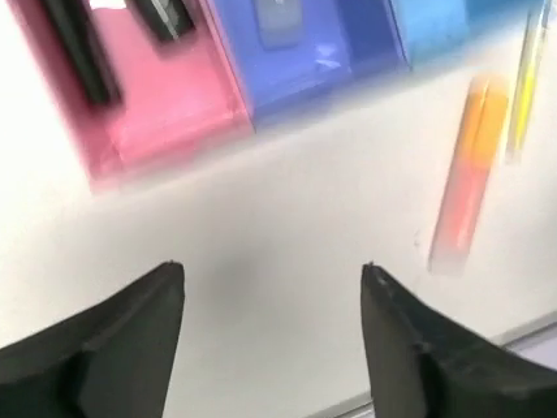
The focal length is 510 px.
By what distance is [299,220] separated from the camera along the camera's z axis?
1.025 ft

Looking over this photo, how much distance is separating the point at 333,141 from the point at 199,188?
8.3cm

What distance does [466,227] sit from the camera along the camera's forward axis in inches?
13.05

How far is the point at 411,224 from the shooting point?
0.325 meters

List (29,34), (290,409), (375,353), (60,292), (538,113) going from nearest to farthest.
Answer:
(375,353) < (29,34) < (60,292) < (538,113) < (290,409)

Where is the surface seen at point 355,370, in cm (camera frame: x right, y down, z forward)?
(5.3, 11.1, 34.7)

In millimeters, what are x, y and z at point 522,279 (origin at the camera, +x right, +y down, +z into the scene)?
(170, 49, 351)

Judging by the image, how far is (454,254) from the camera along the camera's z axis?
0.336m

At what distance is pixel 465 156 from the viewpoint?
1.040 ft

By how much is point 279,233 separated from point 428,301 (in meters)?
0.116

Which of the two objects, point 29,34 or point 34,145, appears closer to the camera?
point 29,34

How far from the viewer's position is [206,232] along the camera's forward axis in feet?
0.998

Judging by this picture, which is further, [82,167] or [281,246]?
[281,246]

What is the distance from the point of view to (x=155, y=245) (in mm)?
301

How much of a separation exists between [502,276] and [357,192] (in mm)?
125

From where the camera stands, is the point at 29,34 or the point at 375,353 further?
the point at 29,34

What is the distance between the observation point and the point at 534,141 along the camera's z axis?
0.325m

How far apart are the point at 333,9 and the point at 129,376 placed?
0.779 feet

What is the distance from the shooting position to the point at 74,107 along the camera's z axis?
262mm

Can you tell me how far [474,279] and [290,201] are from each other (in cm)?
14.1

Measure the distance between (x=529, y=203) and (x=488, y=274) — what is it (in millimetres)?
54

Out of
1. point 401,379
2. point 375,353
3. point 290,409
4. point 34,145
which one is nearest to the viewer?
point 401,379

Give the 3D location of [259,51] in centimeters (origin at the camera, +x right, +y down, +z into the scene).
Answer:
(-1.0, -8.6, 28.0)
